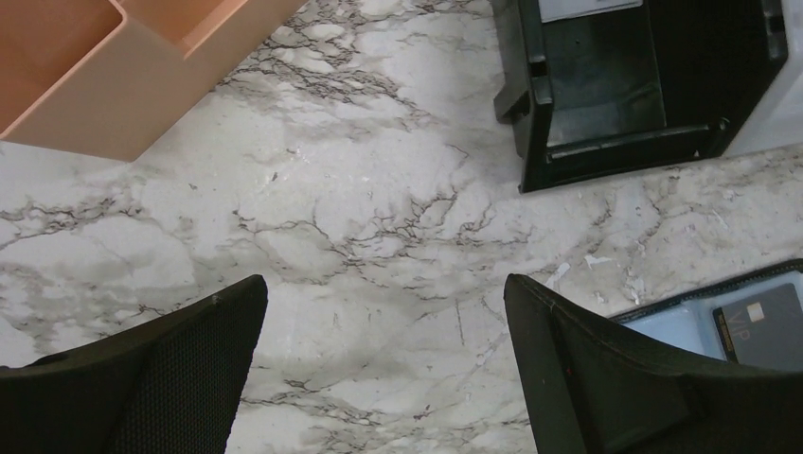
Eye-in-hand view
Question: does the gripper need to shift left to line up with the black VIP credit card at column 759, row 322
Reply YES or NO.
Answer: NO.

Question: By how much should the gripper move forward to bring its tips level with the black VIP credit card at column 759, row 322?
Answer: 3.9cm.

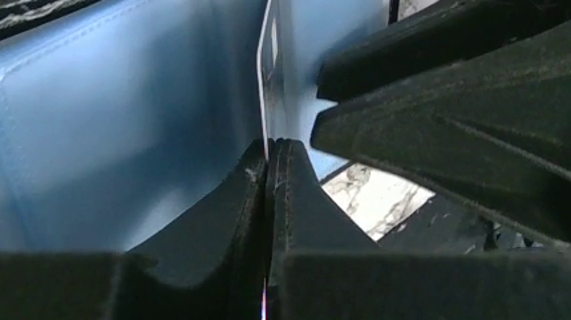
Question: does the gripper need to shift left to line up with the card holder at column 3, row 97
Reply YES or NO.
Answer: YES.

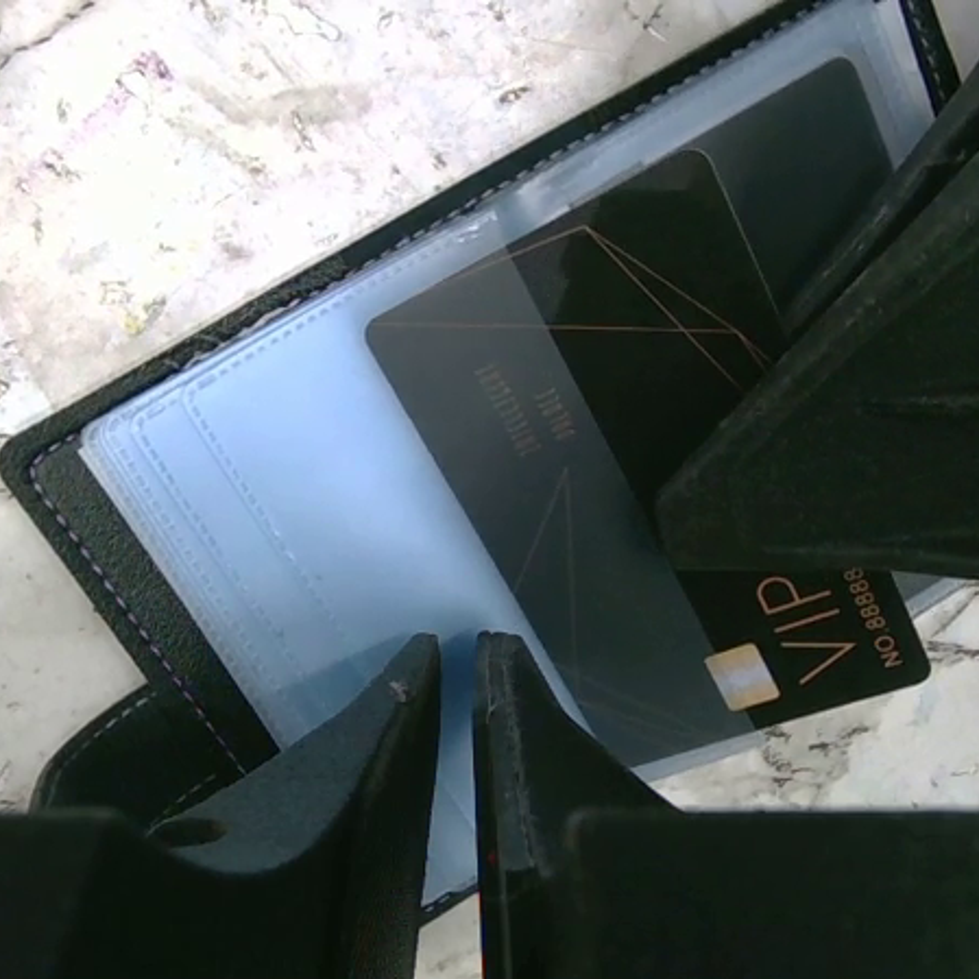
Question: does the gripper need to shift left to line up with the thin credit card at column 574, row 358
Reply YES or NO.
Answer: NO.

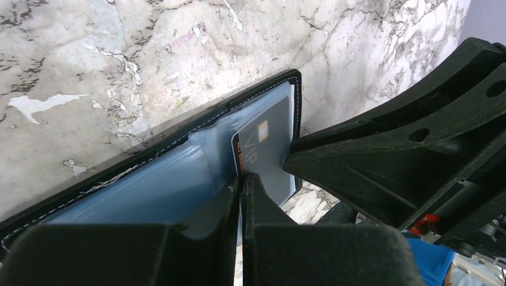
Question: does the gripper need to shift left to line up with the black VIP credit card at column 262, row 140
Reply YES or NO.
Answer: NO.

